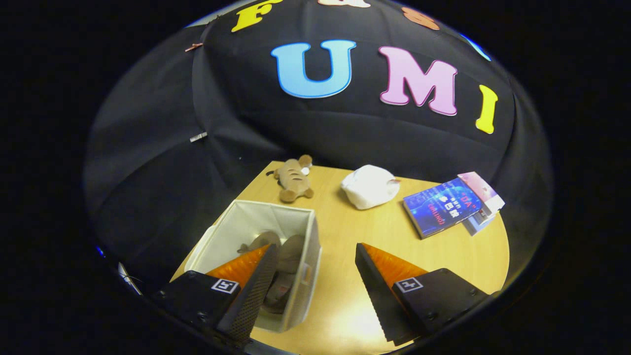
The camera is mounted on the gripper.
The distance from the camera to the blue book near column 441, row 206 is 40.6 cm.
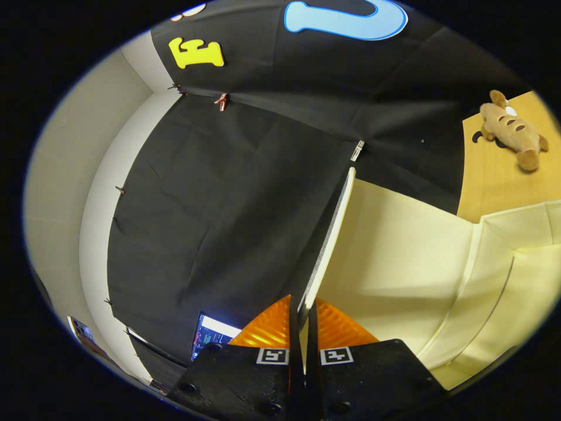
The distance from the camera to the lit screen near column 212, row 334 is 62.3 cm.
